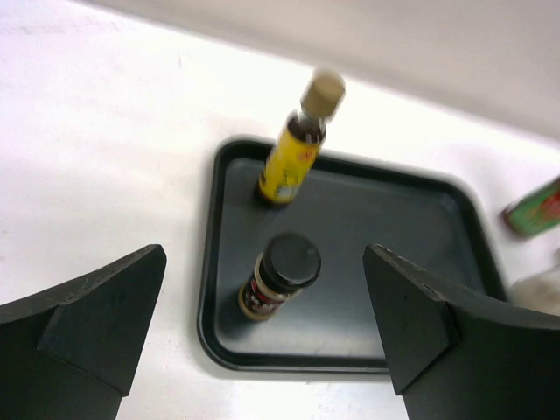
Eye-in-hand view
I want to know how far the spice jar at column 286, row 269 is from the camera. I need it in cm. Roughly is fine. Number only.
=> 22
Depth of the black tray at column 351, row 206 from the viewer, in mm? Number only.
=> 409
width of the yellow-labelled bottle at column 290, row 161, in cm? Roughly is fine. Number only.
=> 3
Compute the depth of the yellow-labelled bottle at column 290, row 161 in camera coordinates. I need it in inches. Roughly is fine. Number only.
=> 12
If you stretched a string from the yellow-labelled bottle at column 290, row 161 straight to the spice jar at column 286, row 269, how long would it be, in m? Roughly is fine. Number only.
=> 0.12
